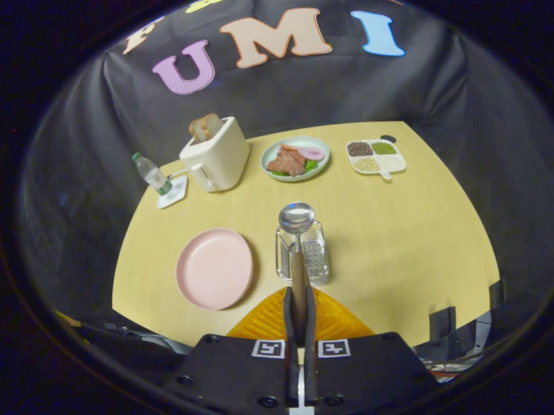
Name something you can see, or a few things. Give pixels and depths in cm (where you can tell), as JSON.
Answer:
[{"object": "cream toaster", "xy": [216, 154], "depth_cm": 46.4}, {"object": "wire cutlery holder", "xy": [308, 252]}, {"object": "yellow table", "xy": [401, 230], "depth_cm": 34.0}, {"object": "spoon", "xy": [297, 230], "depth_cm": 21.9}, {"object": "small white coaster", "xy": [173, 191], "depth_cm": 65.2}, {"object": "orange ribbed mat", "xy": [332, 323], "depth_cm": 8.0}]

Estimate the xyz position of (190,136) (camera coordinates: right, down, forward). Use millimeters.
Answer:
(-438, -400, 811)

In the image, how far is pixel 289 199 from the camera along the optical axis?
0.483 meters

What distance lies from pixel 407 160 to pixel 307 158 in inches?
12.31

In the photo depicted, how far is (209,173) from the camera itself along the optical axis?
49.9cm

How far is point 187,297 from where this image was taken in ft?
1.143

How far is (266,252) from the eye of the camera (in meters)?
0.401

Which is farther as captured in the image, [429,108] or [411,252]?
[429,108]

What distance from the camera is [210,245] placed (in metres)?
0.442

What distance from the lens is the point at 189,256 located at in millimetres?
430

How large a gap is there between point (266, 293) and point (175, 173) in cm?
69.6

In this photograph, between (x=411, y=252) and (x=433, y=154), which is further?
(x=433, y=154)

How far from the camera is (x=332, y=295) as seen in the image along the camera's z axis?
0.988 feet

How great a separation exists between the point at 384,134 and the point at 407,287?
1.981ft

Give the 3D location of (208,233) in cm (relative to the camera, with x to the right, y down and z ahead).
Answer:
(-17.2, 7.3, 44.8)

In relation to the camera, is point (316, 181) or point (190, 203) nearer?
point (316, 181)

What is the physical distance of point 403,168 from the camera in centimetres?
42.8

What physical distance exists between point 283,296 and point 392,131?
756 millimetres
